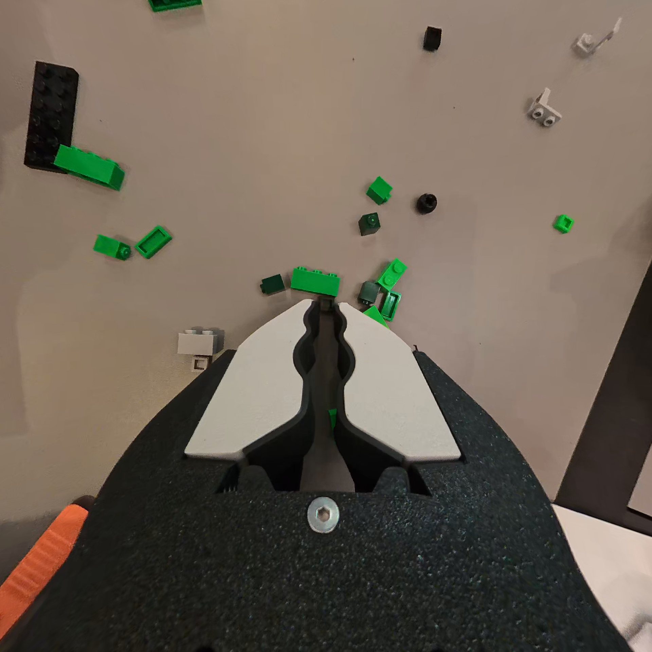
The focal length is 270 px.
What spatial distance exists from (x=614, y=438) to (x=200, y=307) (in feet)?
0.83

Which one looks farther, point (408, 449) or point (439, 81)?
point (439, 81)

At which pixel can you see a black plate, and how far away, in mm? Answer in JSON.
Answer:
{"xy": [51, 112], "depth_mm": 127}

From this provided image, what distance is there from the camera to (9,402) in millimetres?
130

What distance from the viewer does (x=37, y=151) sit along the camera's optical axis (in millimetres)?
126

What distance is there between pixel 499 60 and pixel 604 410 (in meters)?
0.21

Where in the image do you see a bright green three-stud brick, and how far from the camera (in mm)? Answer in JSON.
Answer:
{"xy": [315, 280], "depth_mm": 137}

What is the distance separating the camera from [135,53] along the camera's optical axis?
0.439 feet

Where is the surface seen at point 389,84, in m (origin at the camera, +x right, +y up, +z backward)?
(0.034, 0.131, -0.148)

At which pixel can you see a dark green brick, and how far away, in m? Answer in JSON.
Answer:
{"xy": [272, 283], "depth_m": 0.135}

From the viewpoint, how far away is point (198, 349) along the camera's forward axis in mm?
132

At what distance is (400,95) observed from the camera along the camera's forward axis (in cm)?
14.8

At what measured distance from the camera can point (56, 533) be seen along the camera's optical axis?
127 millimetres

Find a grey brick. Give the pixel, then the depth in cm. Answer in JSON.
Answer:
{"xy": [199, 341], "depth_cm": 13.2}

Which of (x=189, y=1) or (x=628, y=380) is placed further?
(x=628, y=380)

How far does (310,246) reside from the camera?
0.474 ft

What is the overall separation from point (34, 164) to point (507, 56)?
25.2 cm

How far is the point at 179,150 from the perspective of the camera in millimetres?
137

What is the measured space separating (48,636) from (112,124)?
0.18 metres

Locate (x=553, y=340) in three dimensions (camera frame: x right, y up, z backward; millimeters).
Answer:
(133, -8, -161)
